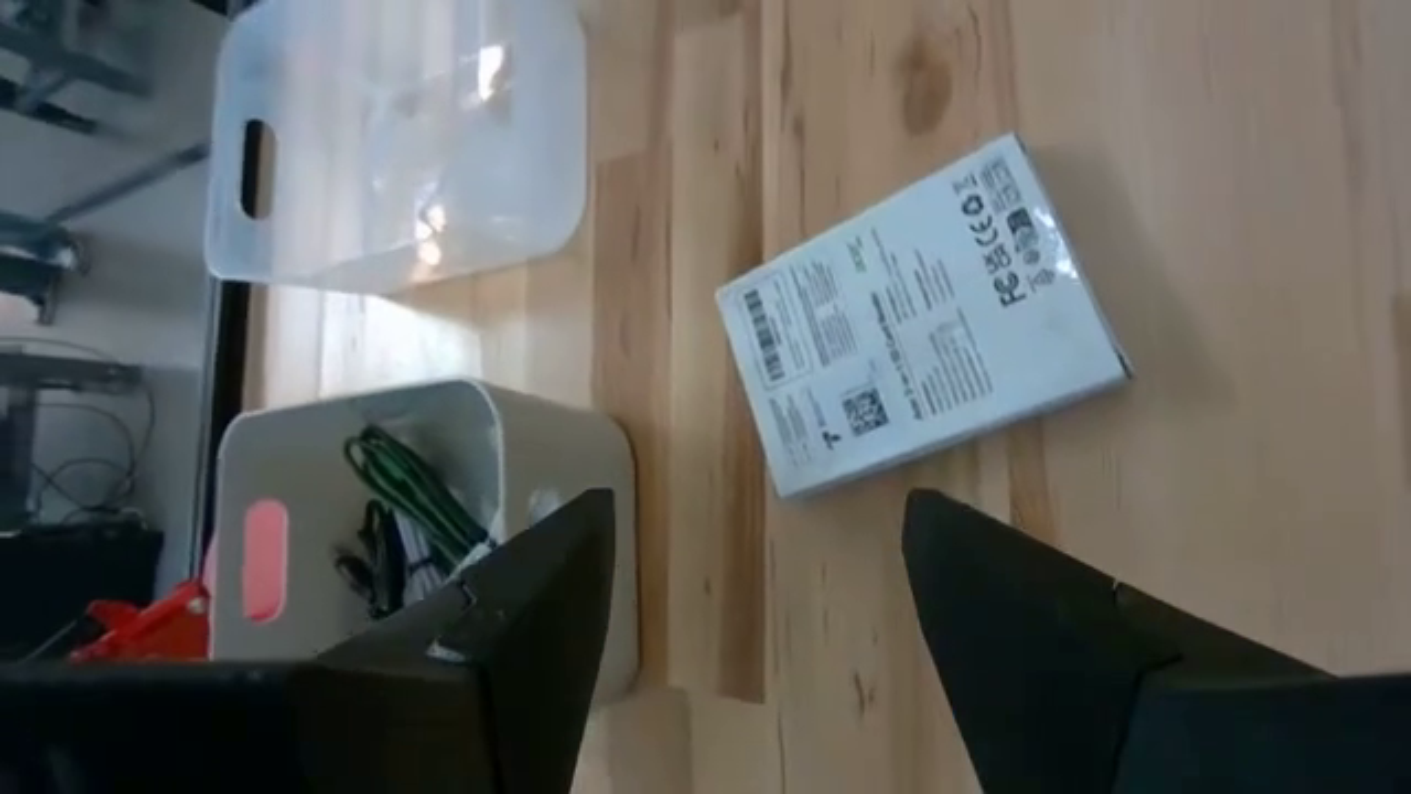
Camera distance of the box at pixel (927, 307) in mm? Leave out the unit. 231
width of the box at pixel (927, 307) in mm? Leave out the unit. 115
